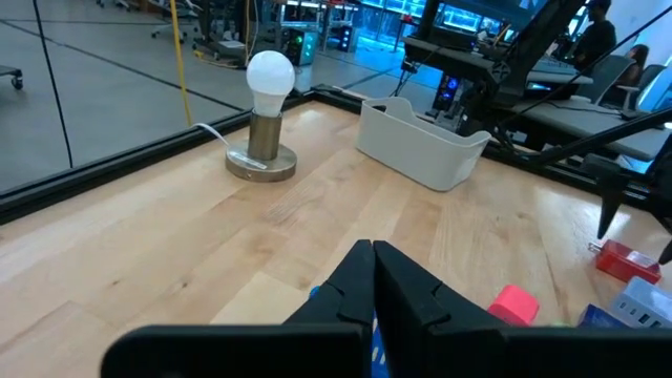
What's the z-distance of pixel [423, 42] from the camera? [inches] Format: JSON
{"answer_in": 45.4}

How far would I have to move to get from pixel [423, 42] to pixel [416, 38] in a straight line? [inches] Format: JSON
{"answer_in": 1.8}

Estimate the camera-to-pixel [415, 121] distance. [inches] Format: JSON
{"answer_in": 25.5}

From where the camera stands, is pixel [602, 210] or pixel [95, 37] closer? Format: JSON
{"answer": "pixel [602, 210]"}

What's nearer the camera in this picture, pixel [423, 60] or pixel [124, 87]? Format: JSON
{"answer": "pixel [423, 60]"}

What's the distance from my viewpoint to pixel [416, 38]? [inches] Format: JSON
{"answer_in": 46.6}

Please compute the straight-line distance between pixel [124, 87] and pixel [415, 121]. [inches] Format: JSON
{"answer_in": 120.2}

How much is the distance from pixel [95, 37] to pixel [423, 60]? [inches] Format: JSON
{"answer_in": 176.8}

